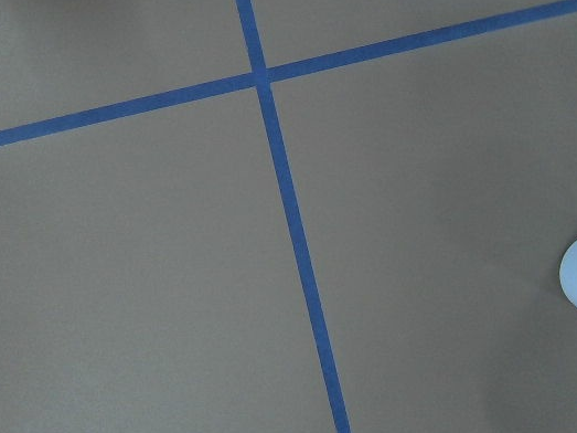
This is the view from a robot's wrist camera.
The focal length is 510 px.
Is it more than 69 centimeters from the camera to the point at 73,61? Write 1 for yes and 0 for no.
0
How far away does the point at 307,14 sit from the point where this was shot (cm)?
34.6 centimeters.
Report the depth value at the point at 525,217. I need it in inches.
14.1 inches.
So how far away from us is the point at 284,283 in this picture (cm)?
36.0 centimeters.
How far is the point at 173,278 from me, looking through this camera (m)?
0.359 meters.
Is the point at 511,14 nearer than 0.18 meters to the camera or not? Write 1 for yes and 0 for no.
0
